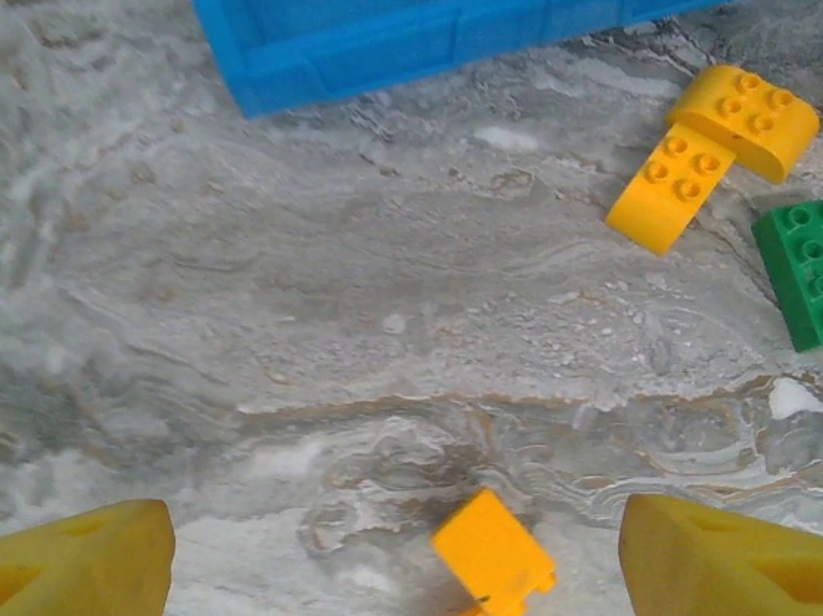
### The orange-yellow brick located at [670, 186], length end to end (centimeters)? Format: JSON
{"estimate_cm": 5.8}

### Determine the physical width of the orange-yellow brick located at [670, 186]. In centimeters, please. Format: JSON
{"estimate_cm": 3.1}

### Find the depth of the blue bin. In centimeters, please. Format: JSON
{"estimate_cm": 26.2}

### Please compute the straight-line distance between the green brick located at [801, 238] and the blue bin located at [396, 24]. In centimeters, please. Format: JSON
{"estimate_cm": 20.4}

